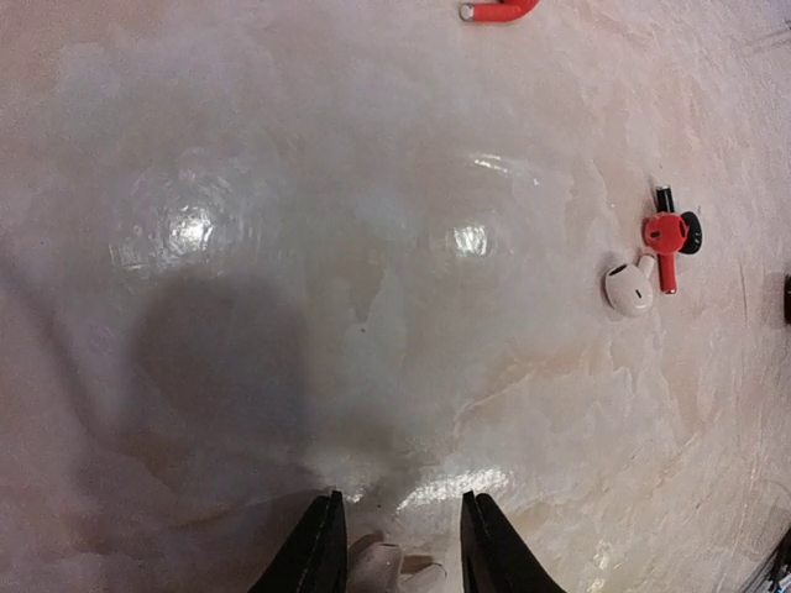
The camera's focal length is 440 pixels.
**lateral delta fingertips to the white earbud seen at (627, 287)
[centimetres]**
right by 7.3

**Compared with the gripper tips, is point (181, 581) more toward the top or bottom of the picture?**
bottom

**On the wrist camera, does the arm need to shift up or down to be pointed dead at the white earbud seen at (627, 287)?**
up

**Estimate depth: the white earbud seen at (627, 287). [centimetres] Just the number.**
12.8

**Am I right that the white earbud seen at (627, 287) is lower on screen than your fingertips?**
no

